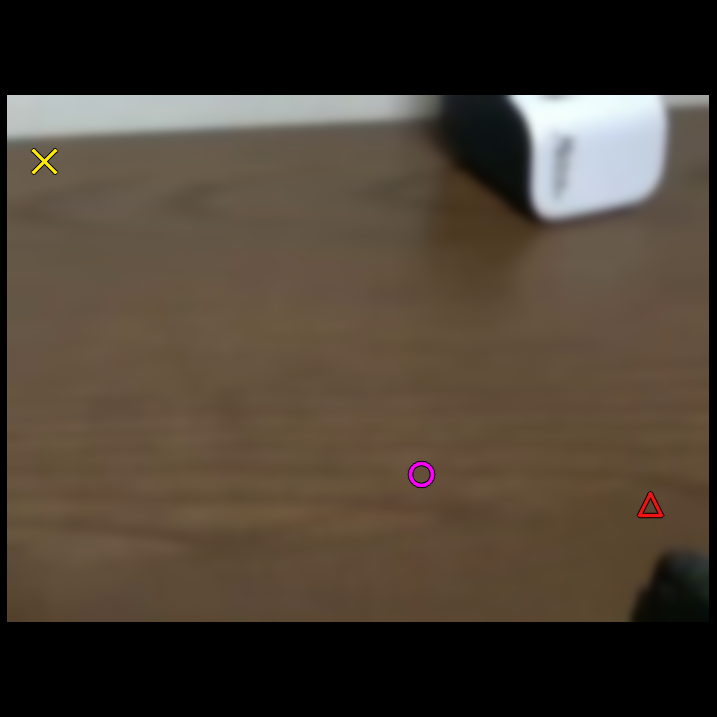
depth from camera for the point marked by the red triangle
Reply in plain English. Somewhere near 362 millimeters.
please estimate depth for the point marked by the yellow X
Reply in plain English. It's 554 millimeters away.
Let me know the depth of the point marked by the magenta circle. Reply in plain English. Its depth is about 364 millimeters.
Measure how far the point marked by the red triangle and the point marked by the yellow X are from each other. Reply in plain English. Close to 386 millimeters.
